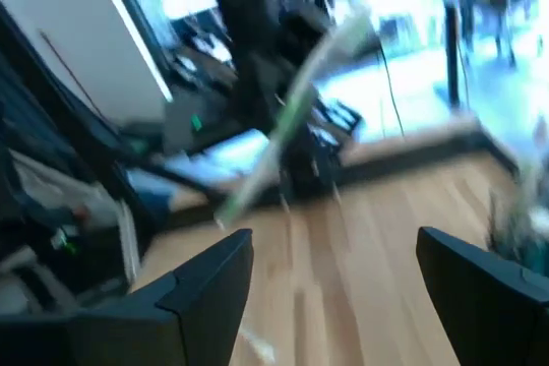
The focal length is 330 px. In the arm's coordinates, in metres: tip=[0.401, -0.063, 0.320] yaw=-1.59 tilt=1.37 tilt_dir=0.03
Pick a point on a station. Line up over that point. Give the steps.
Station: pixel (542, 220)
Going straight down, the gripper lands: below the picture
Gap right in the picture ≈ 0.200 m
Gap up in the picture ≈ 0.206 m
Picture right, in the arm's axes = (cos(yaw), sin(yaw)) = (cos(-1.59), sin(-1.59)) = (-0.019, -1.000)
Picture up, in the arm's axes = (-sin(yaw), cos(yaw)) = (1.000, -0.019)
Move = gap right * picture right + gap up * picture up = 0.200 * (-0.019, -1.000) + 0.206 * (1.000, -0.019) = (0.202, -0.204) m
New position = tip + move = (0.401, -0.063) + (0.202, -0.204) = (0.603, -0.267) m
Length of the move = sqrt(0.202^2 + (-0.204)^2) = 0.287 m
Already lined up (within 0.02 m)? 0.287 >= 0.02, so no
